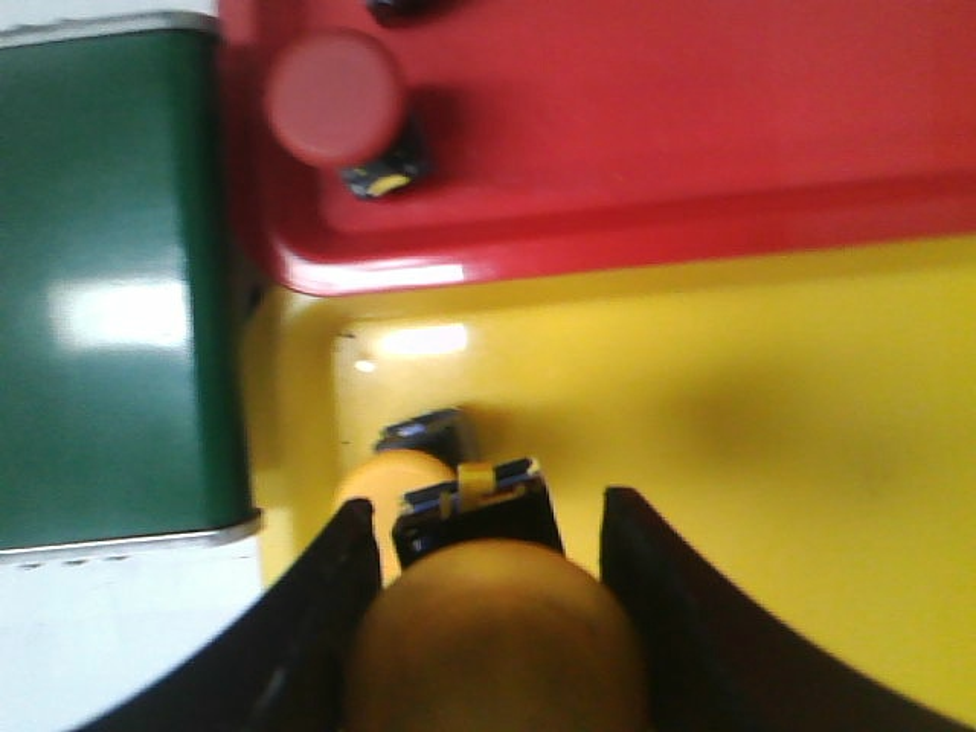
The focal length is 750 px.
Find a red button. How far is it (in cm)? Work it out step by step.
Pixel: (331, 93)
Edge pixels: (264, 99), (406, 99)
Apparent size = 406 - 264 = 142 px
Physical size ≈ 4.0 cm
Distance from the camera = focal length * physical size / apparent size = 750 * 4.0 / 142 = 21.1 cm
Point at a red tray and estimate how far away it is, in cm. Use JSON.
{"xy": [688, 122], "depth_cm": 27.0}
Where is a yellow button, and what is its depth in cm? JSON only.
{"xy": [497, 641], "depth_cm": 8.6}
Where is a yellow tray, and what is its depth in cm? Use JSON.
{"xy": [764, 412], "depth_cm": 28.1}
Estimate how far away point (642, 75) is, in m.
0.271
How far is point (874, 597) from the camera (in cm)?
28.4
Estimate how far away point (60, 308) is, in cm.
22.5
